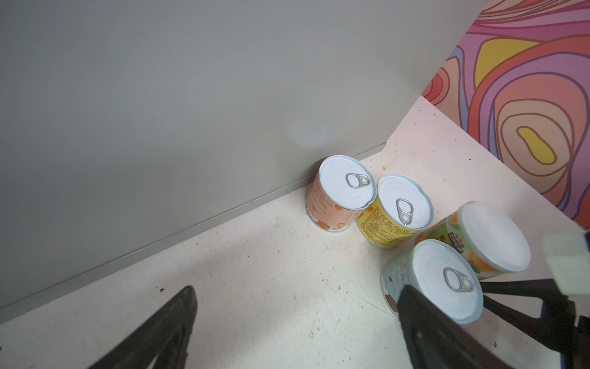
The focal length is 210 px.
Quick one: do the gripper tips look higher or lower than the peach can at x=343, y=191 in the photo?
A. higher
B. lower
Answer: B.
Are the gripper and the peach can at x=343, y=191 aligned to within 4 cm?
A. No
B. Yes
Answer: A.
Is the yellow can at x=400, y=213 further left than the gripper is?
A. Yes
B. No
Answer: B.
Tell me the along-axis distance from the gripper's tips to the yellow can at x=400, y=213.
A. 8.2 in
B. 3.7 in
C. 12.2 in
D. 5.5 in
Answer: D.
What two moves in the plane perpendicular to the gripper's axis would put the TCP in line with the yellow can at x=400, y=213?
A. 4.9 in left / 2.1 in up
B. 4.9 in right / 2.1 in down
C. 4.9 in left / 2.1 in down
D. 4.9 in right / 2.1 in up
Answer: B.
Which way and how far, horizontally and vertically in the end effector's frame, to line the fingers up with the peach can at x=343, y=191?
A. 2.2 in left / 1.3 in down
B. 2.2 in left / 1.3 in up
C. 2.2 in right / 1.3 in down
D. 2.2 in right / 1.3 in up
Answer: C.
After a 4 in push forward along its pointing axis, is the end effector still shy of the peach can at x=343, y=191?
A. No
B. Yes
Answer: B.
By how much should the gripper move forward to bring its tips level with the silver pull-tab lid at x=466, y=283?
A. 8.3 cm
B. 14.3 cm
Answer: A.
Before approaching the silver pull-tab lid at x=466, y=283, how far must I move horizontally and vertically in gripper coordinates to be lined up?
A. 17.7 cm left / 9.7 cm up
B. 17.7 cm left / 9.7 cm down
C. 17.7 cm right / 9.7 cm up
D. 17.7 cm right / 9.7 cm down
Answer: D.
